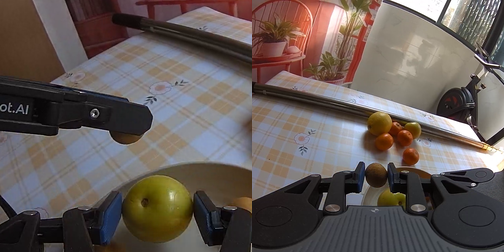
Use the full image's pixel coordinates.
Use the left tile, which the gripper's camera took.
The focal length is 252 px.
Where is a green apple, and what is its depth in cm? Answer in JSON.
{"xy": [157, 208], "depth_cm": 11.9}
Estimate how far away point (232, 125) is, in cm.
26.4
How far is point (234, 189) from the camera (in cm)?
19.4
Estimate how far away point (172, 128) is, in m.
0.28
